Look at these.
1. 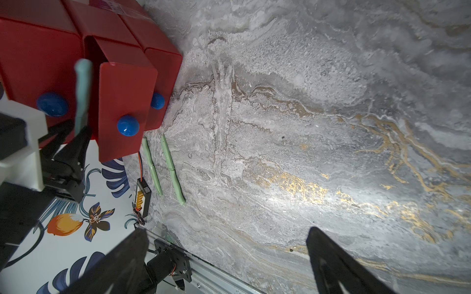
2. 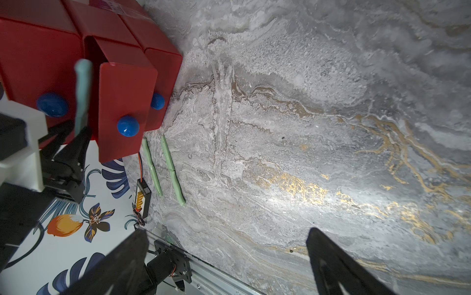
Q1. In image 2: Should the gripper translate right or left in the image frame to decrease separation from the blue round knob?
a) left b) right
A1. a

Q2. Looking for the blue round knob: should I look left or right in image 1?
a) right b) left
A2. b

